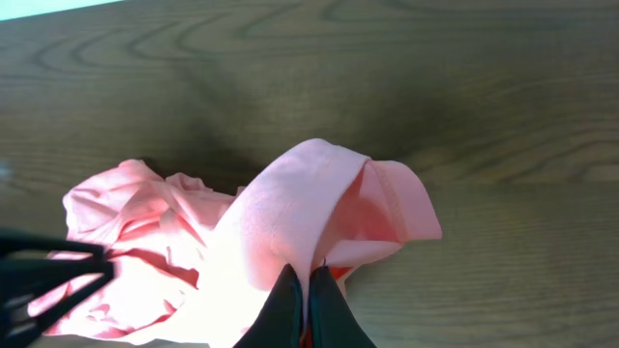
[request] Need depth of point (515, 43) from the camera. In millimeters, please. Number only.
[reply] 378
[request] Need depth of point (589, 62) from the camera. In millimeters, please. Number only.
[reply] 355
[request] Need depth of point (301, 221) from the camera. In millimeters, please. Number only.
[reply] 103
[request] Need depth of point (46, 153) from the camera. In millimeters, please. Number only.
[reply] 491
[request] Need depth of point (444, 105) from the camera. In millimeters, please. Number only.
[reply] 376
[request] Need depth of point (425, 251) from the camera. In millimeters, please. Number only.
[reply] 339
